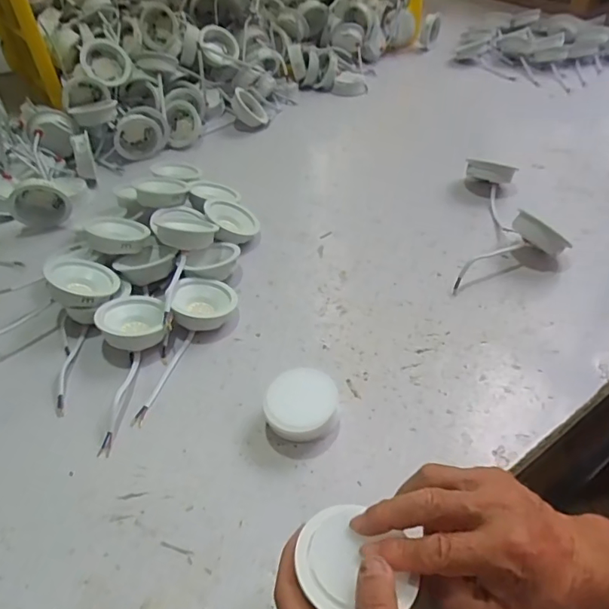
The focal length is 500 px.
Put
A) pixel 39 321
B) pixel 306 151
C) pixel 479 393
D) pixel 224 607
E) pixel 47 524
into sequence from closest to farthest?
pixel 224 607, pixel 47 524, pixel 479 393, pixel 39 321, pixel 306 151

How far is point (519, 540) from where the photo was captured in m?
0.270

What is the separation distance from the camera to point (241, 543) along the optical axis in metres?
0.369

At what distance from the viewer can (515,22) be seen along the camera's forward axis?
45.77 inches

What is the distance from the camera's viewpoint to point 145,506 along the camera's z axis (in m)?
0.389

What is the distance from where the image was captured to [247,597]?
34.2 cm

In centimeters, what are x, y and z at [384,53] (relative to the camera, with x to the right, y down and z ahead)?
(17.4, -54.4, 109.2)

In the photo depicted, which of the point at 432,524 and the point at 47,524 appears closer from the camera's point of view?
the point at 432,524

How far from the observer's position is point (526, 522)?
27.7 centimetres

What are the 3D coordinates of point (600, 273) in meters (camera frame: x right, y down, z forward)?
(0.331, -0.034, 0.565)

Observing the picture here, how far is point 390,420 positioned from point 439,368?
7.6cm

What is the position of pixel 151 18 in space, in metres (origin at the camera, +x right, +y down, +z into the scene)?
(-0.267, -0.501, 0.883)

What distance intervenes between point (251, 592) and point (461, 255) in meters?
0.418

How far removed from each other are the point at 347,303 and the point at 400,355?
89 millimetres

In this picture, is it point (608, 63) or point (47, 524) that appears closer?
point (47, 524)

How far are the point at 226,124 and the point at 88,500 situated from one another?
67.7 cm

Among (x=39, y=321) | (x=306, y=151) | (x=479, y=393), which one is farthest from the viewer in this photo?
(x=306, y=151)

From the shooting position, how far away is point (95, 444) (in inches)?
16.91

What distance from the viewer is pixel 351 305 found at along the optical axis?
1.782 ft

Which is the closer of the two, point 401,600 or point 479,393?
point 401,600

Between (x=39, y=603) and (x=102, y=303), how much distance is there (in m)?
0.260

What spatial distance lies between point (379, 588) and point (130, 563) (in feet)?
0.633

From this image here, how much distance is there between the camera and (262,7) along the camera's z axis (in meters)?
1.036
